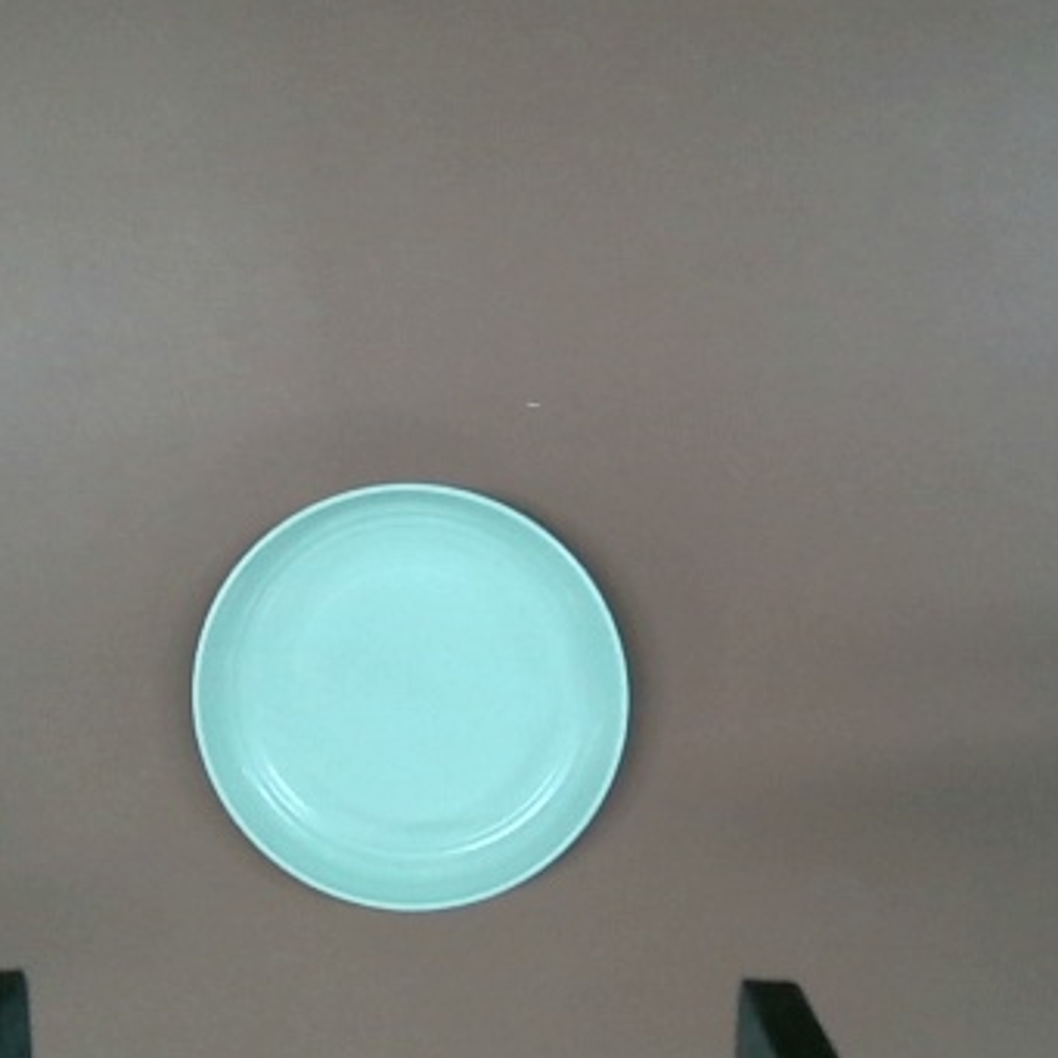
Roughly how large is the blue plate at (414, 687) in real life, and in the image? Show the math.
Real size ≈ 19.9 cm
Opposite edges: (193, 696), (628, 696)
Size in the image = 628 − 193 = 435 px
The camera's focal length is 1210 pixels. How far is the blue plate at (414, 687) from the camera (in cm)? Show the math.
Depth = focal length × real size ÷ size in the image = 1210 × 19.9 ÷ 435 = 55.4 cm
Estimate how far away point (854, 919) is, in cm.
57.6
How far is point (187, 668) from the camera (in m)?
0.577
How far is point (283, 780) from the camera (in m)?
0.574
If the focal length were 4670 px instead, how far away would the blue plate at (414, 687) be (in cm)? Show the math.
Depth = focal length × real size ÷ size in the image = 4670 × 19.9 ÷ 435 = 213.6 cm
